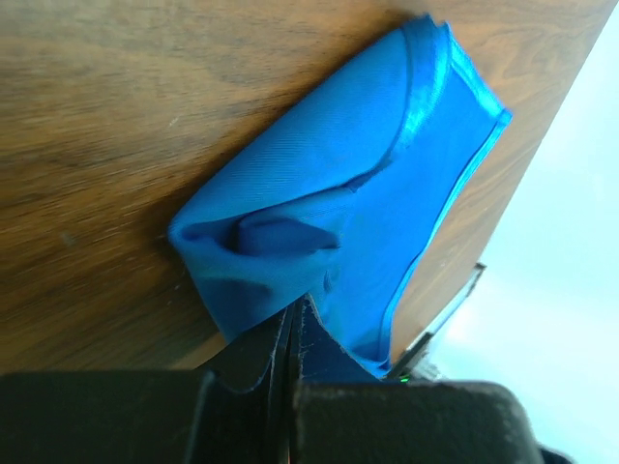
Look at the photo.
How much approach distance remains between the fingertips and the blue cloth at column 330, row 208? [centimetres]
1.6 cm forward.
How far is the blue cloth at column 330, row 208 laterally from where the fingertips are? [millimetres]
Probably 13 mm right.
